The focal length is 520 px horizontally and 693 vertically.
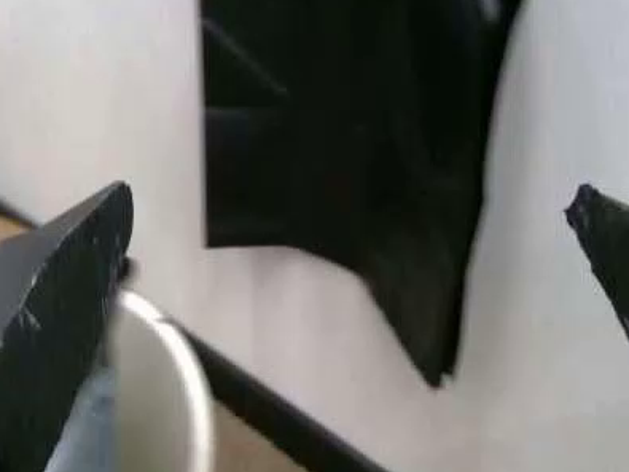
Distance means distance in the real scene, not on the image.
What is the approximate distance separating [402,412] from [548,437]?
0.463 ft

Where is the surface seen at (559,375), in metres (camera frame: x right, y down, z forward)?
(0.206, 0.087, 0.448)

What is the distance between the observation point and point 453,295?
382 millimetres

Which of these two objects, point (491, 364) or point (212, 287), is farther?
point (212, 287)

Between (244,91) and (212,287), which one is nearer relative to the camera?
(244,91)

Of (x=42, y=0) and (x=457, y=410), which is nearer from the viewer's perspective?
(x=457, y=410)

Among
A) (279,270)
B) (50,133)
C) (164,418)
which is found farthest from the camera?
(50,133)

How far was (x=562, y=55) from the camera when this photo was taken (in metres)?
0.382

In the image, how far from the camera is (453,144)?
36.4cm

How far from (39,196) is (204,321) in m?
0.373

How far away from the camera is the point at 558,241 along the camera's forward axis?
420mm

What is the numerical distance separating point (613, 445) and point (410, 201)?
226mm

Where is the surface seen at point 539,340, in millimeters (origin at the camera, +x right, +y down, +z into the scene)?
(190, 65, 449)

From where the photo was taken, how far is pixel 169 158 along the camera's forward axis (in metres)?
0.647

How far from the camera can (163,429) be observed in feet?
1.095

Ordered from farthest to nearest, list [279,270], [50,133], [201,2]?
[50,133] → [279,270] → [201,2]

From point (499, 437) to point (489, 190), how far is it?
180 millimetres

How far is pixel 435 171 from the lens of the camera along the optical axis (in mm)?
385

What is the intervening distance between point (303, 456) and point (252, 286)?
0.546 ft

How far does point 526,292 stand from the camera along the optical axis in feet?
1.457

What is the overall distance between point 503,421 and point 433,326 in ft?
0.453

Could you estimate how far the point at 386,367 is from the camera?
1.788ft

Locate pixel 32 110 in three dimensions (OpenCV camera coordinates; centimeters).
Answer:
(-45.2, -15.0, 79.6)
